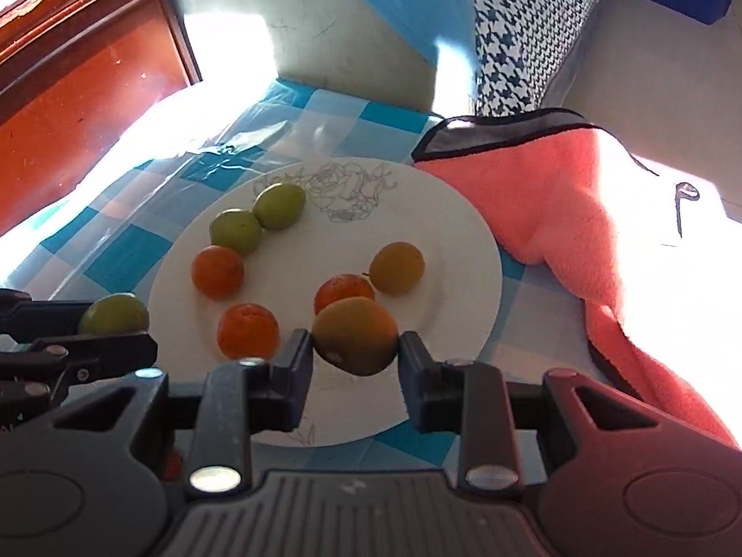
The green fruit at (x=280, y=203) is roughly 35 millimeters across.
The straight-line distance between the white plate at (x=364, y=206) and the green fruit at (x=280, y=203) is 55 millimeters.
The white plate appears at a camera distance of 309 millimeters.
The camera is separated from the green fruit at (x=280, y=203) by 297 millimeters.
